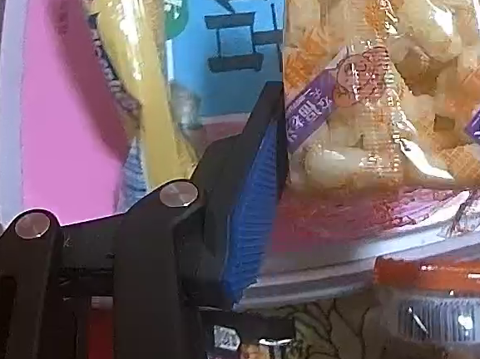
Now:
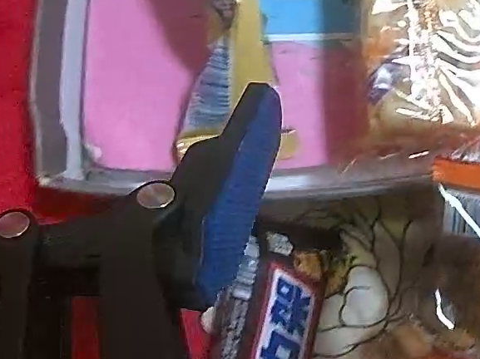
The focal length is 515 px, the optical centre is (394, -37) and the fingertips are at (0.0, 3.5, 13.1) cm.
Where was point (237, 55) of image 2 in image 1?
[148, 157]
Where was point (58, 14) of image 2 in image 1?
out of view
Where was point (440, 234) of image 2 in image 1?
[390, 337]
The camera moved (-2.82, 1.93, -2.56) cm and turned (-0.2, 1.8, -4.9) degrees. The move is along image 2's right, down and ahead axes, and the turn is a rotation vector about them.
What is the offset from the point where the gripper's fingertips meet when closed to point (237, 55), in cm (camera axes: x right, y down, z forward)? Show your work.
Match in image 1: (148, 157)
Lens distortion: too large to triangulate
Depth by eye ~ 14.6 cm
Right of the camera ~ -4.7 cm
Down from the camera ~ 2.7 cm
From the fingertips = (right, down, depth) - fingertips = (-4.7, 2.7, 14.6) - (0.0, 3.5, 13.1) = (-4.7, -0.8, 1.5) cm
If I closed now, would that point be between the fingertips? no
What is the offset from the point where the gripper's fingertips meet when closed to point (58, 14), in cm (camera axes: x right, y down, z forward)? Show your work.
Match in image 1: out of view, so can't triangulate
Depth by eye ~ 14.2 cm
Right of the camera ~ -11.0 cm
Down from the camera ~ 1.7 cm
From the fingertips = (right, down, depth) - fingertips = (-11.0, 1.7, 14.2) - (0.0, 3.5, 13.1) = (-11.0, -1.8, 1.1) cm
If I closed now, would that point be between the fingertips? no
